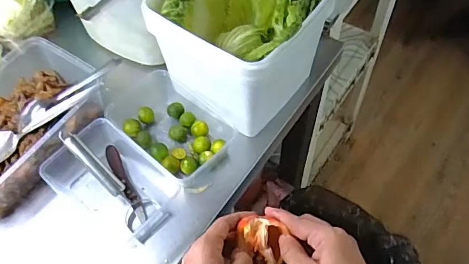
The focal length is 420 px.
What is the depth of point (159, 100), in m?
0.59
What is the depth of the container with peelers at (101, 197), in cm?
57.1
